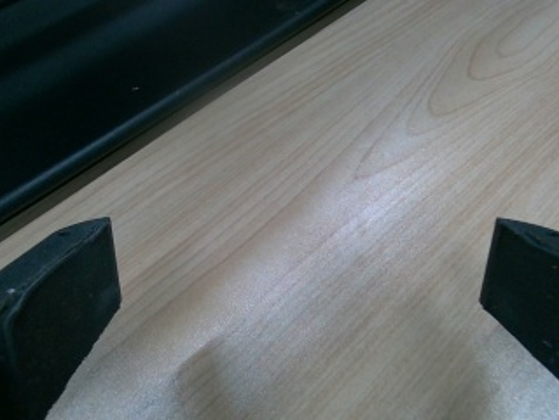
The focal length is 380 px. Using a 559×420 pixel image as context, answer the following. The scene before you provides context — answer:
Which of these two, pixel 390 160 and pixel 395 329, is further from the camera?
pixel 390 160

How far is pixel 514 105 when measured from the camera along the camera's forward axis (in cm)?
18.8

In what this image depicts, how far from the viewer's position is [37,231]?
0.166m

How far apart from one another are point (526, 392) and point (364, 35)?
0.204 meters

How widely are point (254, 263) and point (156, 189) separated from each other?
6.3 cm

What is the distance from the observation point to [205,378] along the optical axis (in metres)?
0.125

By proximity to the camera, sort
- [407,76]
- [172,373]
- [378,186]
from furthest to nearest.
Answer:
[407,76], [378,186], [172,373]

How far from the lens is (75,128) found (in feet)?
0.631

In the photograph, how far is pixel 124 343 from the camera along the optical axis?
0.438ft

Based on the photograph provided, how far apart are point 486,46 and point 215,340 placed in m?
0.215

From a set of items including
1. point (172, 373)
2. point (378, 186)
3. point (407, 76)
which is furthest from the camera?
point (407, 76)

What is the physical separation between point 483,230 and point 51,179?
190 millimetres

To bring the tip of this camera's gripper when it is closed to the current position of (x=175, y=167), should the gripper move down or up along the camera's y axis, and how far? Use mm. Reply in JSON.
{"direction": "up", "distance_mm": 29}

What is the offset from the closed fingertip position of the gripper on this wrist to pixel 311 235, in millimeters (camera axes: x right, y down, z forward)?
(9, 3, 40)

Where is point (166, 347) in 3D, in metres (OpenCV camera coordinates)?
(-0.040, 0.048, 0.132)

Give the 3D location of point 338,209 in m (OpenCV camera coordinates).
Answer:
(0.024, 0.000, 0.161)

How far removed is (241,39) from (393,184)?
0.438 ft

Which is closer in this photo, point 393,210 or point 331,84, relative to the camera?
point 393,210

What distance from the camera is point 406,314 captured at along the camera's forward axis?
0.132 m

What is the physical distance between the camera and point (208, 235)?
15.9 cm

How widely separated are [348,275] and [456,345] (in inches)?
1.62

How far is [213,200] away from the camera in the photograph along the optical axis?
17.0cm

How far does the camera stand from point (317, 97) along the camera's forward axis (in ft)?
0.677

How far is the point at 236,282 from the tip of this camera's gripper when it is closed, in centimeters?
4.2

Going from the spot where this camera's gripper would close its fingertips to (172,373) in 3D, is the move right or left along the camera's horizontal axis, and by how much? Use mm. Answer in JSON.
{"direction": "left", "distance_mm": 40}

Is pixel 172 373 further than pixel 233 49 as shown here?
No

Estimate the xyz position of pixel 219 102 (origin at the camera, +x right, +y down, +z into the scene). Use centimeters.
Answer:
(-3.4, -6.0, 21.2)
